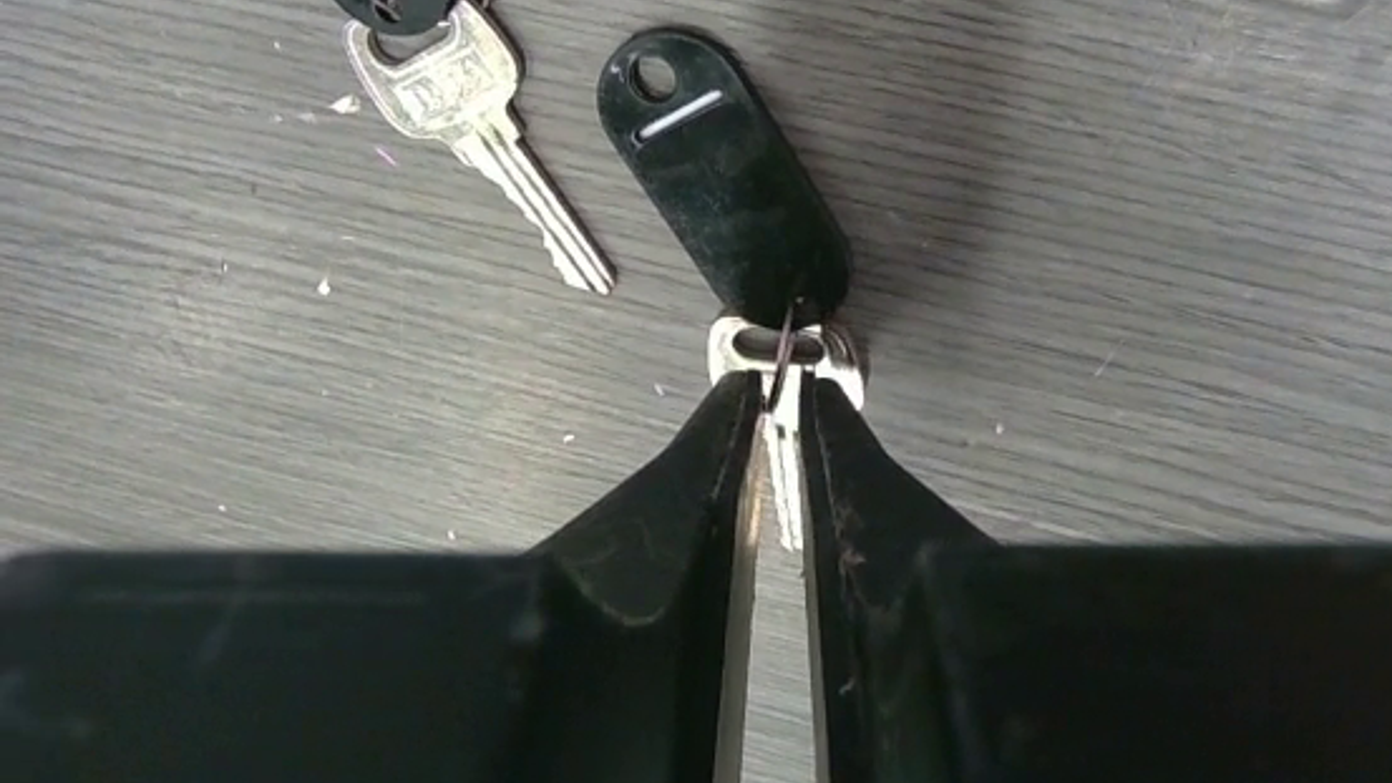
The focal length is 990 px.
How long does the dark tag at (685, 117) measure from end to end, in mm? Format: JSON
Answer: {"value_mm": 48}
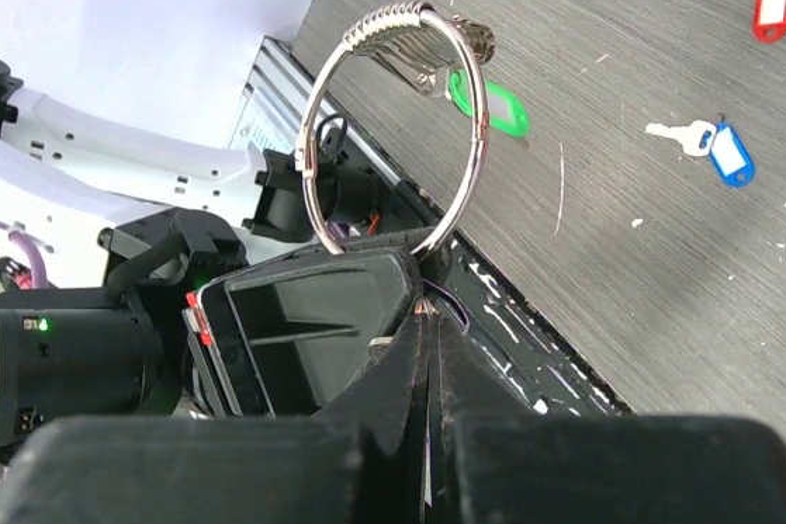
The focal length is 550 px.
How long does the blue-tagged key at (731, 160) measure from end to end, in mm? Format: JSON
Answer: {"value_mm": 41}
